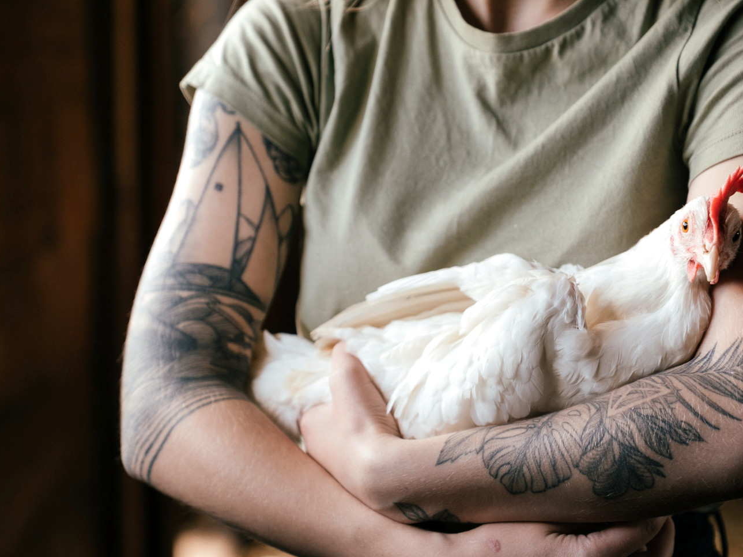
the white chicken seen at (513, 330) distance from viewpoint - 21.9 inches
